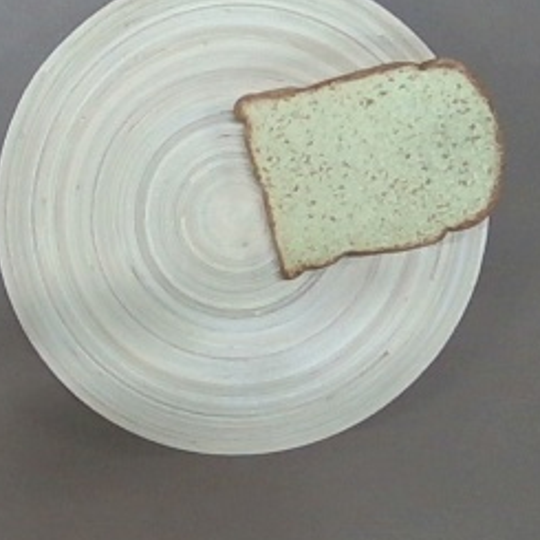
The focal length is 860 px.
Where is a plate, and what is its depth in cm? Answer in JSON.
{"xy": [153, 298], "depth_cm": 54.6}
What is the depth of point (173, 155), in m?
0.53
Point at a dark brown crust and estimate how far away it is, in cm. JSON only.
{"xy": [437, 62], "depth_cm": 47.7}
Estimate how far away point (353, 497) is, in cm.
58.5
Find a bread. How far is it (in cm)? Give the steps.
Position in the image: (378, 159)
Edges: (262, 188), (498, 130)
Apparent span = sqrt((498 - 262)**2 + (188 - 130)**2) = 243 px
Real span ~ 13.7 cm
Distance = focal length * real span / apparent span = 860 * 13.7 / 243 = 48.5 cm
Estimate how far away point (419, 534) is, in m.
0.59
